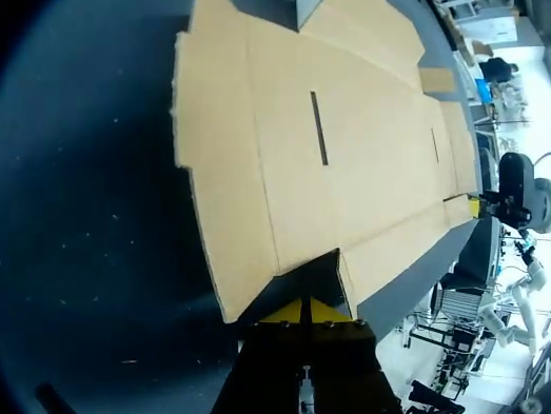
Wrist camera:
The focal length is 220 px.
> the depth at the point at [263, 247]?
About 3.6in from the camera.
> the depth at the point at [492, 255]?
About 29.9in from the camera.
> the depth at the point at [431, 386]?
About 97.4in from the camera.
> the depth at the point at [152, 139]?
About 2.8in from the camera.
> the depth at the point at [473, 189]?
About 8.6in from the camera.
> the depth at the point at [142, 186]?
About 2.8in from the camera.
